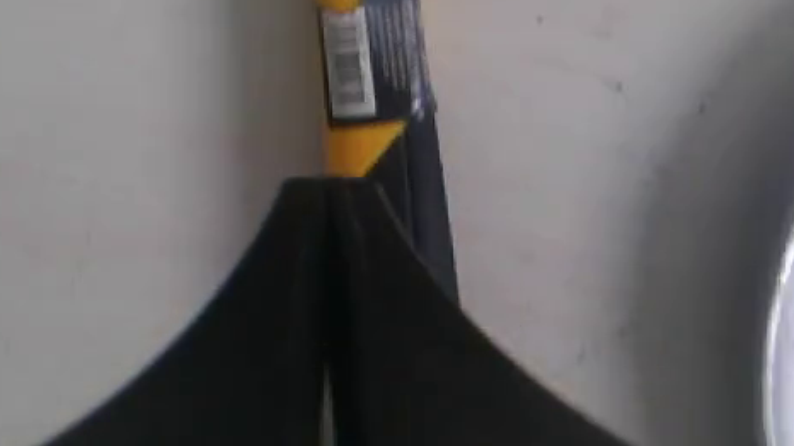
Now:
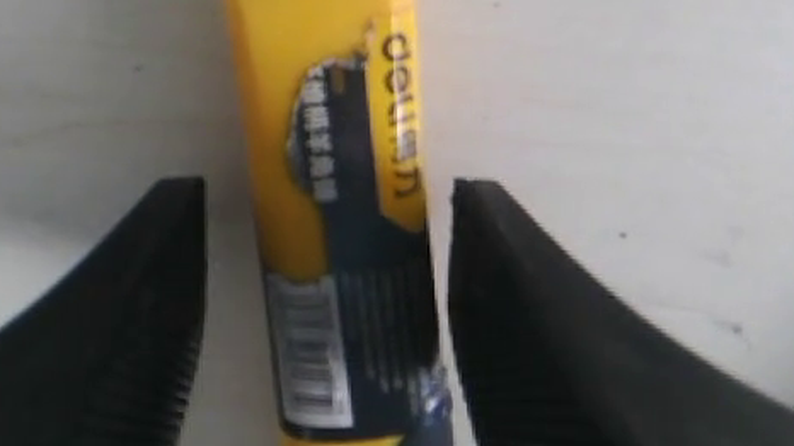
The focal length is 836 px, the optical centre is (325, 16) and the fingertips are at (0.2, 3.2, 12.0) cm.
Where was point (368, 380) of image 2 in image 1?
[385, 79]
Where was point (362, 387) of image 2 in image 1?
[381, 85]
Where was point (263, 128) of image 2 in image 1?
out of view
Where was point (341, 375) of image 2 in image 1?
[369, 75]
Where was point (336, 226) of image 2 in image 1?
out of view
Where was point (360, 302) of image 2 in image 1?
[379, 25]
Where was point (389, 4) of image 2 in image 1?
out of view
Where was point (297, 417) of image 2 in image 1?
[341, 111]
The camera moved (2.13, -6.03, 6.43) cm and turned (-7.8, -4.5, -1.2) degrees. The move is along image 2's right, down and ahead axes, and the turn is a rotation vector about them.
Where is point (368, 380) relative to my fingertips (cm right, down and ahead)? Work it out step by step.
Same point in image 1: (385, 79)
Lens distortion: small
With the camera's turn undone = (385, 79) rotated by (7.8, 4.5, 1.2) degrees = (451, -33)
Shift in y = -33 − 380 = -413 px
Pixels from centre = -33 − 16 = -49 px
Depth = (focal length × move down − pixels from centre × move ahead) ÷ shift = (836 × (-6.03) − (-49) × 6.43) ÷ (-413) = (-5041.08 − (-315.07)) ÷ (-413) = -4726.01 ÷ (-413) = 11.4 cm
Right of the camera = (x − centre x) × depth ÷ focal length = (368 − 325) × 11.4 ÷ 836 = 0.6 cm
Down from the camera = (y − centre y) × depth ÷ focal length = (380 − 16) × 11.4 ÷ 836 = 5.0 cm
From the fingertips = (right, down, depth) − fingertips = (0.6, 5.0, 11.4) − (0.2, 3.2, 12.0) = (0.4, 1.8, -0.6) cm
If I closed now, would that point be between the fingertips? maybe
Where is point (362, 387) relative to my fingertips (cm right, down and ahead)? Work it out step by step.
Same point in image 1: (381, 85)
Lens distortion: small
With the camera's turn undone = (381, 85) rotated by (7.8, 4.5, 1.2) degrees = (447, -27)
Shift in y = -27 − 387 = -414 px
Pixels from centre = -27 − 16 = -43 px
Depth = (focal length × move down − pixels from centre × move ahead) ÷ shift = (836 × (-6.03) − (-43) × 6.43) ÷ (-414) = (-5041.08 − (-276.49)) ÷ (-414) = -4764.59 ÷ (-414) = 11.5 cm
Right of the camera = (x − centre x) × depth ÷ focal length = (362 − 325) × 11.5 ÷ 836 = 0.5 cm
Down from the camera = (y − centre y) × depth ÷ focal length = (387 − 16) × 11.5 ÷ 836 = 5.1 cm
From the fingertips = (right, down, depth) − fingertips = (0.5, 5.1, 11.5) − (0.2, 3.2, 12.0) = (0.3, 1.9, -0.5) cm
If I closed now, would that point be between the fingertips? maybe
